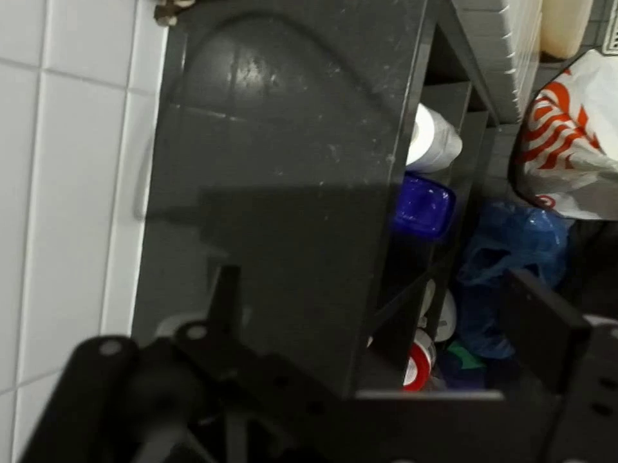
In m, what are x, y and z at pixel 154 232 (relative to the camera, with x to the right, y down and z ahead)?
(-0.140, 0.001, 0.419)

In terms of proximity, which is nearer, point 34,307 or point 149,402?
point 149,402

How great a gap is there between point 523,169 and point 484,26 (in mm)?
686

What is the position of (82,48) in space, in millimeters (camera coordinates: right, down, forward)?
(-161, -130, 327)

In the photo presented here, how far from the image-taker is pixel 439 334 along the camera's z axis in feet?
3.599

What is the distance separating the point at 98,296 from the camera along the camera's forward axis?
0.397 metres

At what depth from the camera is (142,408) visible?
0.346 feet

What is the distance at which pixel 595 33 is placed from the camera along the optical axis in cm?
105.0

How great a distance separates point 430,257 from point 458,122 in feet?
0.570

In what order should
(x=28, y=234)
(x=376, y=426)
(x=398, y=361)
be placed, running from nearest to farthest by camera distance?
(x=376, y=426) → (x=28, y=234) → (x=398, y=361)

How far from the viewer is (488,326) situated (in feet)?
3.362

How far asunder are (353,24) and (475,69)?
0.942 feet

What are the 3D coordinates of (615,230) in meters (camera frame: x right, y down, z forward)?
(0.657, -0.002, 1.052)

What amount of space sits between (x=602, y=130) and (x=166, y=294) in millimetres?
868

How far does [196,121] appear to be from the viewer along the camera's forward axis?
0.389 m

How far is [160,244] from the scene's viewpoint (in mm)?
417

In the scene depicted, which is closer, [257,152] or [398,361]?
[257,152]

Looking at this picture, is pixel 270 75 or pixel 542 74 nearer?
pixel 270 75

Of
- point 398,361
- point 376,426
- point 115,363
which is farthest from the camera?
point 398,361

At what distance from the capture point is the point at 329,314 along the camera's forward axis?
352mm

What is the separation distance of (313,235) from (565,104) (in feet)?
2.784

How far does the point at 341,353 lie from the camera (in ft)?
1.149

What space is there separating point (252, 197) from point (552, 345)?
270 mm
